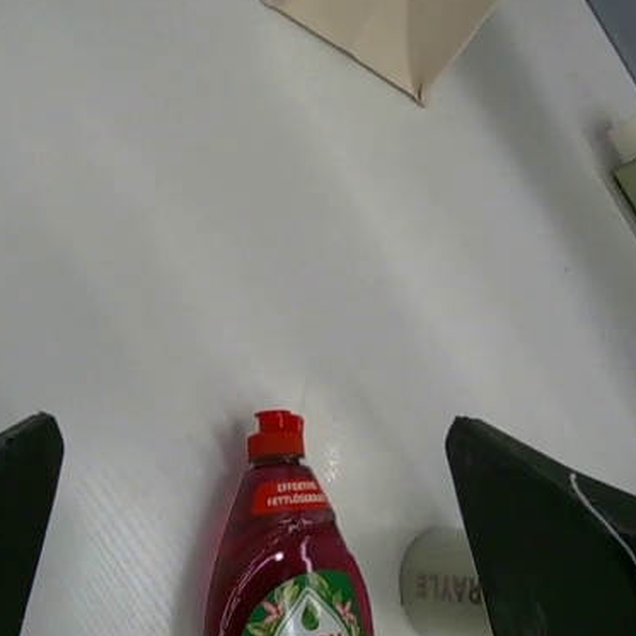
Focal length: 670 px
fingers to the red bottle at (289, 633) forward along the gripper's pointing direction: 1.9 centimetres
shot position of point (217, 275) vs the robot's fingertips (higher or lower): higher
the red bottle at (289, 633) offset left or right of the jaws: right by 1.2 centimetres
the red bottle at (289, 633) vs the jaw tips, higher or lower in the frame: lower
